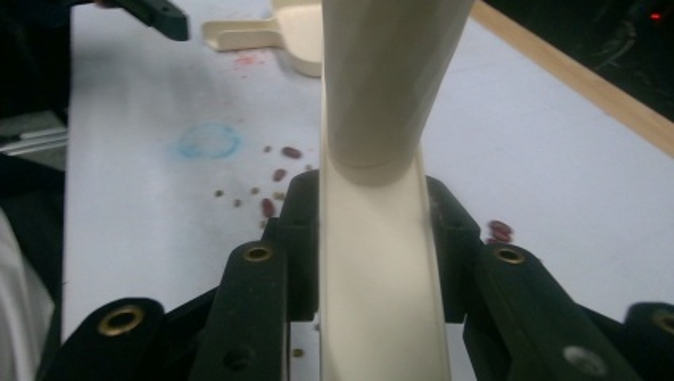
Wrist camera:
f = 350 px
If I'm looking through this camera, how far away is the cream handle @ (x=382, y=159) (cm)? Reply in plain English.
Looking through the camera, the cream handle @ (x=382, y=159) is about 9.1cm away.

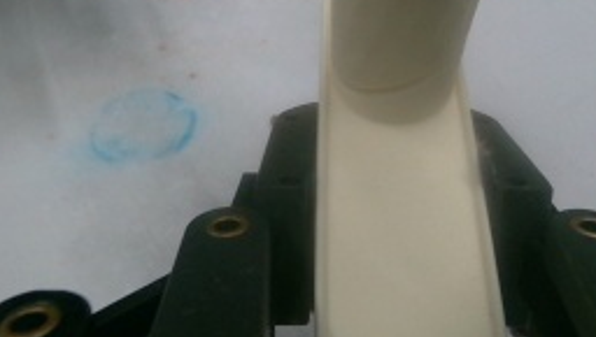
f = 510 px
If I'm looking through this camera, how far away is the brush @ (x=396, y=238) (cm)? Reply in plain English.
Looking through the camera, the brush @ (x=396, y=238) is about 7.9cm away.

